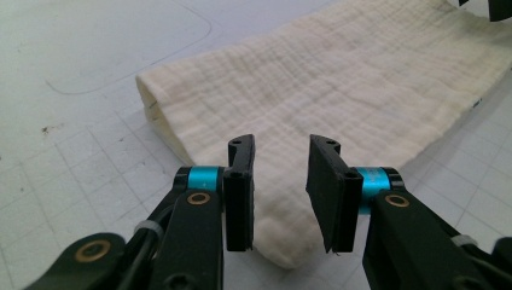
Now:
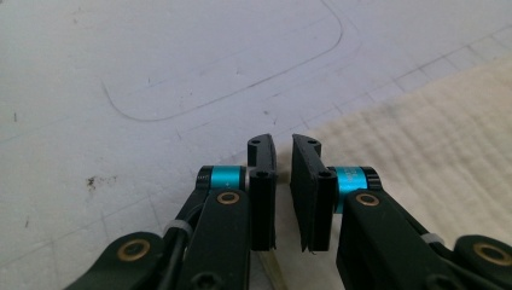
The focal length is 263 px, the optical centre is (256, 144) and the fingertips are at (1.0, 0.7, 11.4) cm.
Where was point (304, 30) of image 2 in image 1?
[186, 30]
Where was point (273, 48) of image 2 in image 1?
[165, 43]
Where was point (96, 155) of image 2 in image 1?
[46, 116]
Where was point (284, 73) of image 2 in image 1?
[173, 54]
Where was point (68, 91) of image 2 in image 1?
[19, 88]
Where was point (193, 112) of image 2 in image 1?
[114, 83]
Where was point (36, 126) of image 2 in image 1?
out of view
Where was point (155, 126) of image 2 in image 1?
[87, 94]
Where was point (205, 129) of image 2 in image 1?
[123, 90]
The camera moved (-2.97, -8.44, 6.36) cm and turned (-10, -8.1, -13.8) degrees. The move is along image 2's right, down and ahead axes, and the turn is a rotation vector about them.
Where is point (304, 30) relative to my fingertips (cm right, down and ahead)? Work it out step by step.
Same point in image 1: (186, 30)
Lens distortion: small
With the camera's turn undone = (186, 30) rotated by (10, 8.1, 13.8) degrees = (256, -37)
Shift in y = -37 - 30 = -67 px
Pixels from centre = -37 - 144 = -181 px
Depth = (focal length × move down - pixels from centre × move ahead) / shift = (263 × (-8.44) - (-181) × 6.36) / (-67) = (-2219.72 - (-1151.16)) / (-67) = -1068.56 / (-67) = 15.9 cm
Right of the camera = (x - centre x) × depth / focal length = (304 - 256) × 15.9 / 263 = 2.9 cm
Down from the camera = (y - centre y) × depth / focal length = (30 - 144) × 15.9 / 263 = -6.9 cm
From the fingertips = (right, down, depth) - fingertips = (2.9, -6.9, 15.9) - (1.0, 0.7, 11.4) = (1.9, -7.6, 4.5) cm
Between the fingers? no
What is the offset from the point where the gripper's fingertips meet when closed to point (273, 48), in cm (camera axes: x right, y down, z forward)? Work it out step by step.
Same point in image 1: (165, 43)
Lens distortion: small
With the camera's turn undone = (165, 43) rotated by (10, 8.1, 13.8) degrees = (232, -25)
Shift in y = -25 - 48 = -73 px
Pixels from centre = -25 - 144 = -169 px
Depth = (focal length × move down - pixels from centre × move ahead) / shift = (263 × (-8.44) - (-169) × 6.36) / (-73) = (-2219.72 - (-1074.84)) / (-73) = -1144.88 / (-73) = 15.7 cm
Right of the camera = (x - centre x) × depth / focal length = (273 - 256) × 15.7 / 263 = 1.0 cm
Down from the camera = (y - centre y) × depth / focal length = (48 - 144) × 15.7 / 263 = -5.7 cm
From the fingertips = (right, down, depth) - fingertips = (1.0, -5.7, 15.7) - (1.0, 0.7, 11.4) = (0.0, -6.4, 4.3) cm
Between the fingers? no
